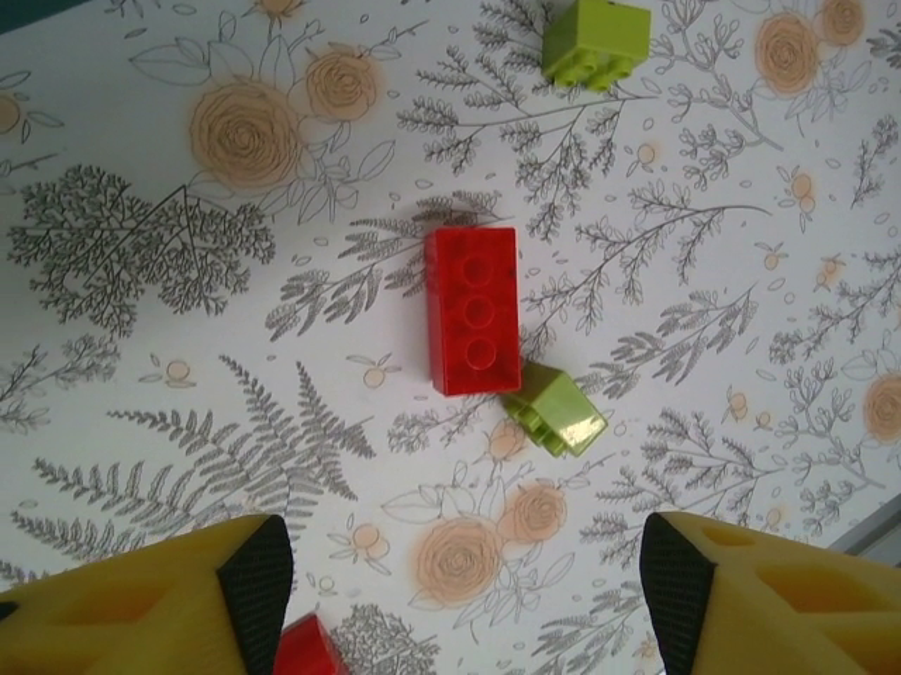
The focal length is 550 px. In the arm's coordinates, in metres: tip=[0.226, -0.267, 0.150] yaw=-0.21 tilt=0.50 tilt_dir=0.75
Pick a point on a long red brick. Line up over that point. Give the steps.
Long red brick: at (472, 311)
Spot straight below the gripper: (362, 410)
Gap right in the picture ≈ 0.040 m
Gap up in the picture ≈ 0.039 m
Picture right, in the arm's axes = (cos(yaw), sin(yaw)) = (cos(-0.21), sin(-0.21)) = (0.978, -0.208)
Picture up, in the arm's axes = (-sin(yaw), cos(yaw)) = (0.208, 0.978)
Move = gap right × picture right + gap up × picture up = 0.040 × (0.978, -0.208) + 0.039 × (0.208, 0.978) = (0.047, 0.030) m
Goal = tip + move = (0.226, -0.267) + (0.047, 0.030) = (0.273, -0.237) m
Distance to move = √(0.047² + 0.030²) = 0.056 m
Lined up before moving (within 0.02 m)? 0.056 ≥ 0.02, so no
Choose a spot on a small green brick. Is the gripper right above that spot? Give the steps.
Small green brick: at (552, 408)
Spot straight below the gripper: (362, 410)
Gap right in the picture ≈ 0.069 m
Gap up in the picture ≈ 0.000 m
Picture right, in the arm's axes = (cos(yaw), sin(yaw)) = (cos(-0.21), sin(-0.21)) = (0.978, -0.208)
Picture up, in the arm's axes = (-sin(yaw), cos(yaw)) = (0.208, 0.978)
Move = gap right × picture right + gap up × picture up = 0.069 × (0.978, -0.208) + 0.000 × (0.208, 0.978) = (0.067, -0.014) m
Goal = tip + move = (0.226, -0.267) + (0.067, -0.014) = (0.293, -0.281) m
Distance to move = √(0.067² + (-0.014)²) = 0.068 m
Lined up (within 0.02 m)? 0.068 ≥ 0.02, so no
